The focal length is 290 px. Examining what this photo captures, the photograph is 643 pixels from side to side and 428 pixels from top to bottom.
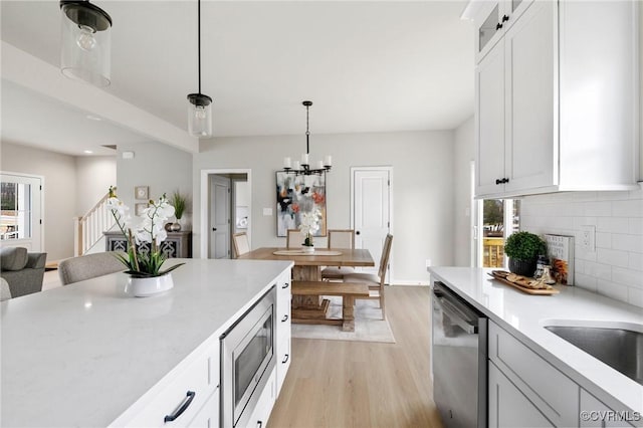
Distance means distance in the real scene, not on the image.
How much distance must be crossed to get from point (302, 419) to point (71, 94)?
11.6 ft

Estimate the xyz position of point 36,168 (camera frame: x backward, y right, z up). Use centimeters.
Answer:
(-634, -613, 98)

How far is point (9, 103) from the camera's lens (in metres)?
3.83

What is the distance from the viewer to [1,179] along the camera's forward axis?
18.8 ft

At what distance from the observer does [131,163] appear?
577 centimetres

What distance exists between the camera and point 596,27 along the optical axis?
1215 mm

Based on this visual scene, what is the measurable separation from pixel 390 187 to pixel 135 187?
4.87 meters

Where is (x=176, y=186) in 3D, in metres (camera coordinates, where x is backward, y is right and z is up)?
(-5.73, -2.82, 0.54)

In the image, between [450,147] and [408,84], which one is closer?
[408,84]

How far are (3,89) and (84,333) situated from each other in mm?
4252

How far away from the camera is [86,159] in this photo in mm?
7203

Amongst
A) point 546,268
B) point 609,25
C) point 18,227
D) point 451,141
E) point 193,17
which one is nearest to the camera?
point 609,25

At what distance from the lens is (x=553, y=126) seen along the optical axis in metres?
1.24

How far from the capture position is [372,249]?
5082mm

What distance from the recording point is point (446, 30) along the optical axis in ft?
7.42

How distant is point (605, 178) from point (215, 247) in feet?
18.6

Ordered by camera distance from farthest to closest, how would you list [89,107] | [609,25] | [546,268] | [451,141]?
1. [451,141]
2. [89,107]
3. [546,268]
4. [609,25]

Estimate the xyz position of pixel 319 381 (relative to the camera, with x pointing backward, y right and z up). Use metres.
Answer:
(-2.16, -0.01, -1.23)

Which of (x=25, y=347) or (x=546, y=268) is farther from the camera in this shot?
(x=546, y=268)

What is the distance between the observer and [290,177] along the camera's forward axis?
5.18 m

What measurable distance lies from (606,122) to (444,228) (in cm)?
389

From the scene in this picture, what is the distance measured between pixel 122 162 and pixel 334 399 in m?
5.98

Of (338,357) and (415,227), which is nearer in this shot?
(338,357)
